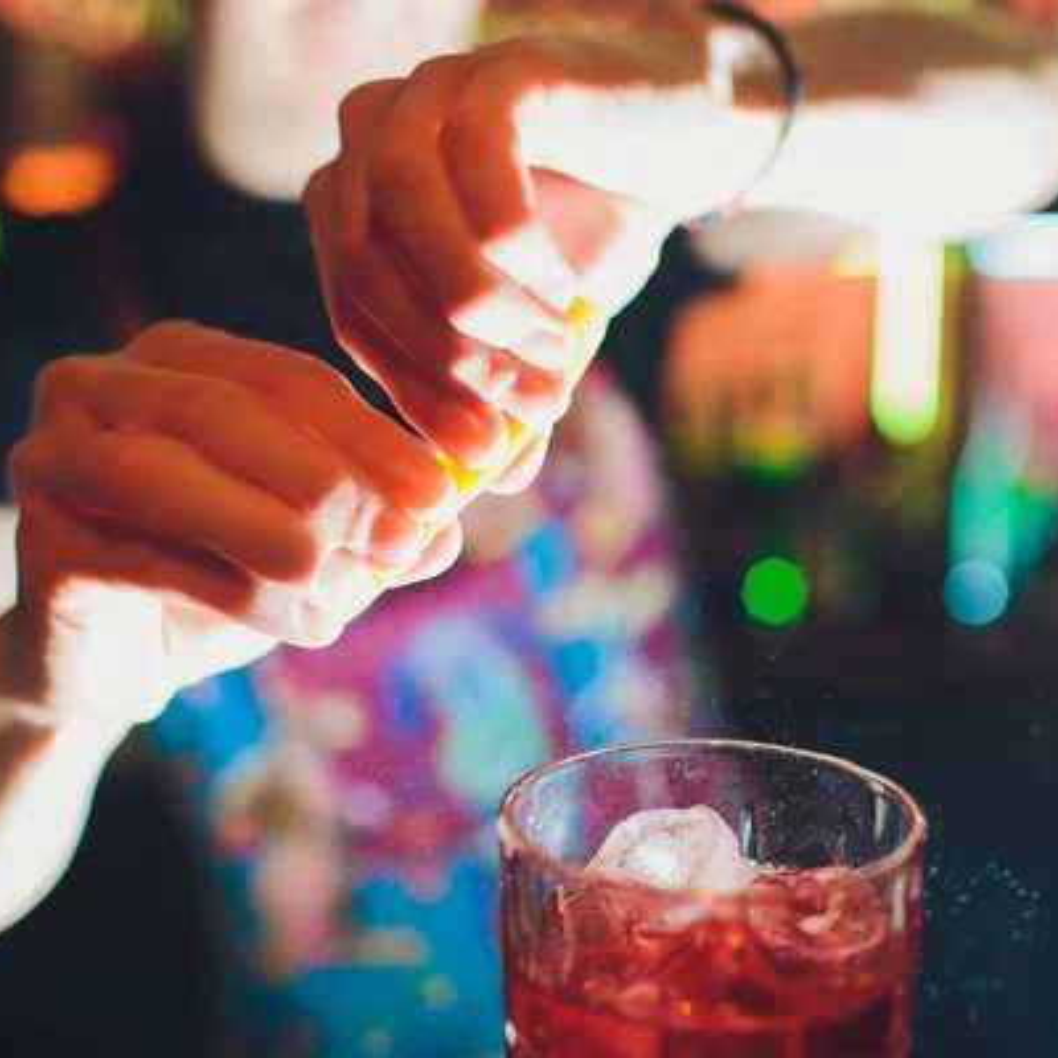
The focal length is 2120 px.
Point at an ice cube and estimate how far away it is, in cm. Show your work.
Position in the image: (675, 853)
Endpoints: (601, 847), (755, 868)
Span in pixels = sqrt((755 - 601)^2 + (868 - 847)^2) = 155 px
Actual span ≈ 3.3 cm
Depth = focal length * actual span / span in pixels = 2120 * 3.3 / 155 = 45.1 cm
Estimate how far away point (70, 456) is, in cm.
47.0
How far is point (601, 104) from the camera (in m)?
0.514
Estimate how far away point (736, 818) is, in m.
0.470
